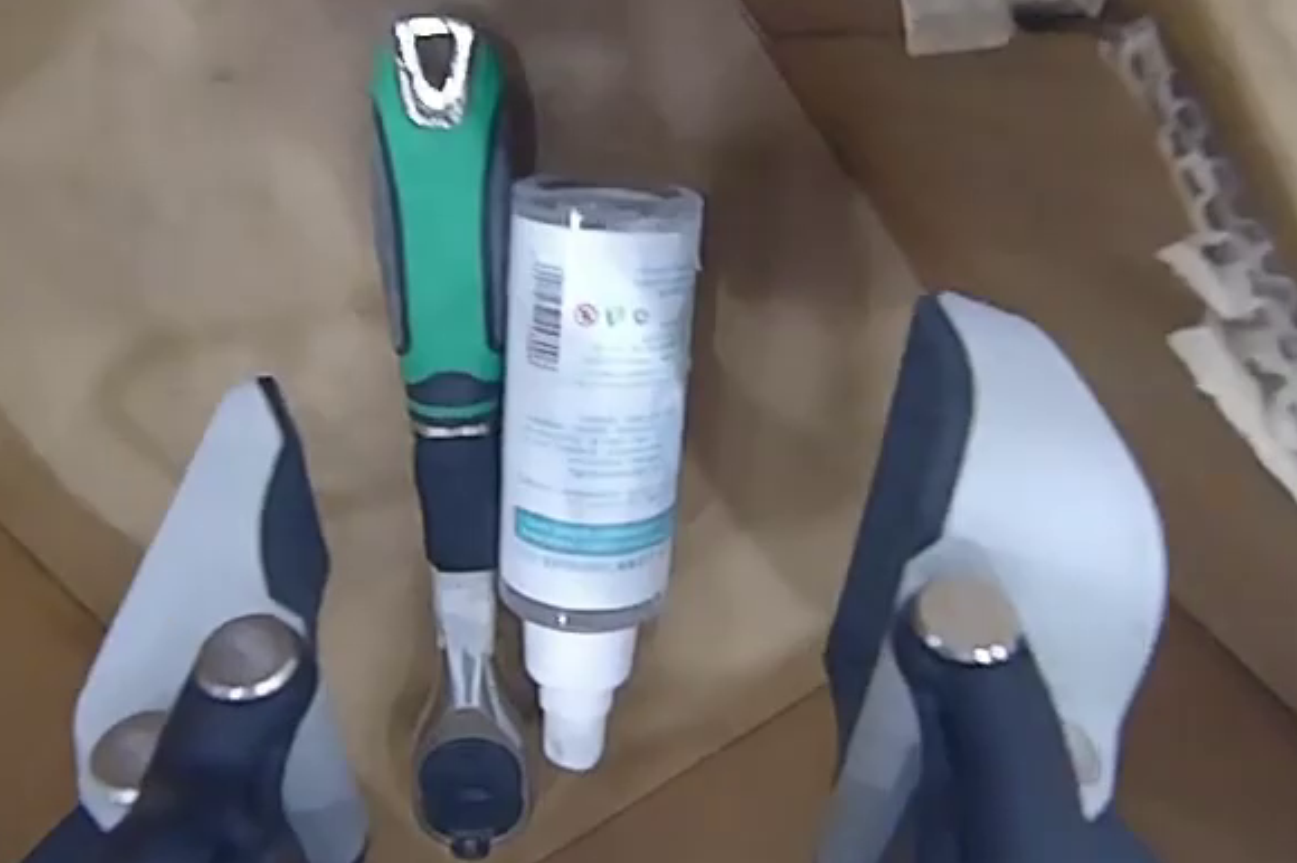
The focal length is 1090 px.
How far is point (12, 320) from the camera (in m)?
0.253
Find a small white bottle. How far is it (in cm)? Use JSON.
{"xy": [604, 260], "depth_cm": 20.0}
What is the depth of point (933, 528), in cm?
9.0
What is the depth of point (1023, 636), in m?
0.081
